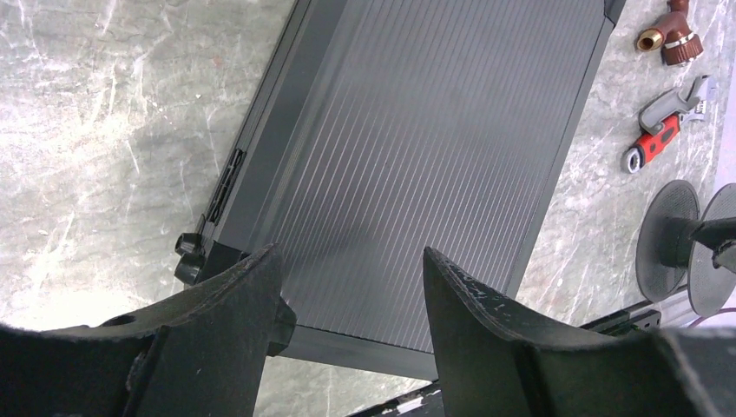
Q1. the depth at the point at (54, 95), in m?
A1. 0.206

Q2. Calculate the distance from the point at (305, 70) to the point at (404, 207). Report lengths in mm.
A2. 89

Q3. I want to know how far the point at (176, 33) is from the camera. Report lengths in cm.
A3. 23.0

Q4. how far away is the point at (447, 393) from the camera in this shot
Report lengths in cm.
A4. 10.6

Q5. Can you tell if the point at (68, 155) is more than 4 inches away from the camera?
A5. yes

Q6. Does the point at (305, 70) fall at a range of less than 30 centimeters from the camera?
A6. yes

